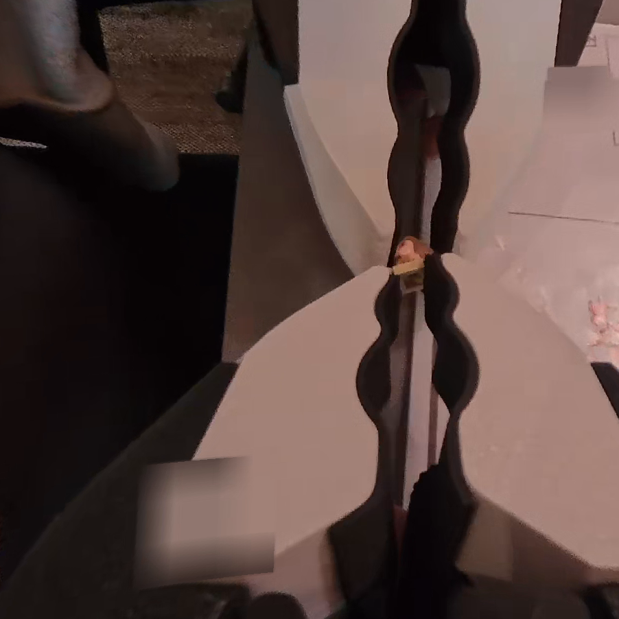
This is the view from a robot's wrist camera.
Give the depth of point (146,192) relative to the camera. A rough figure will do. Don't use digits.
Answer: thirty-four centimetres
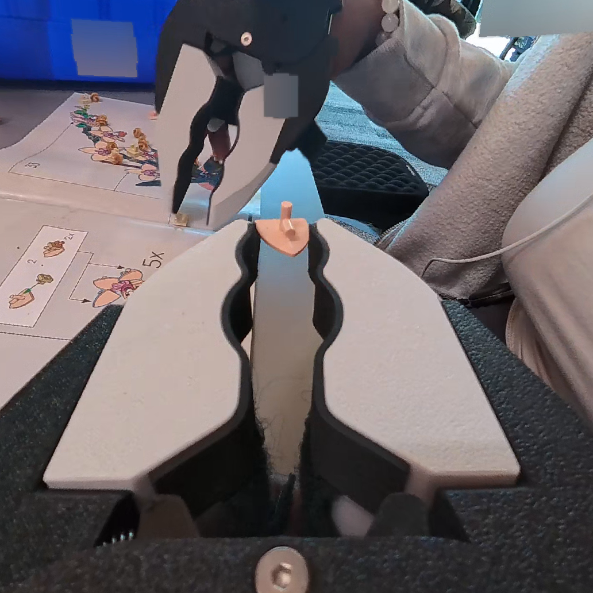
Give the depth of the blue bin @ (31,4) relative to the camera. A rough figure will do. Don't use digits.
Answer: thirty-four centimetres
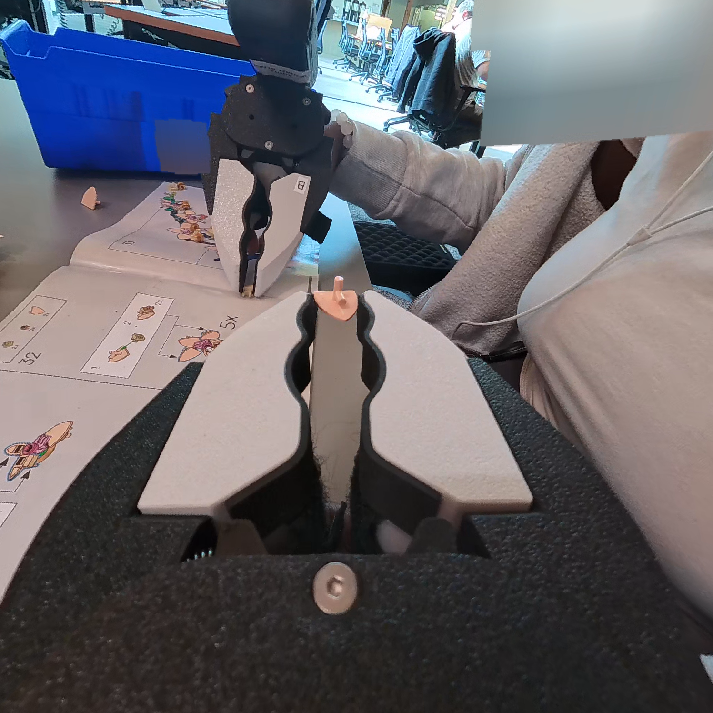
Give the depth of the loose petal @ (92,197) relative to the camera. A rough figure will do. Don't use digits.
Answer: thirty-two centimetres
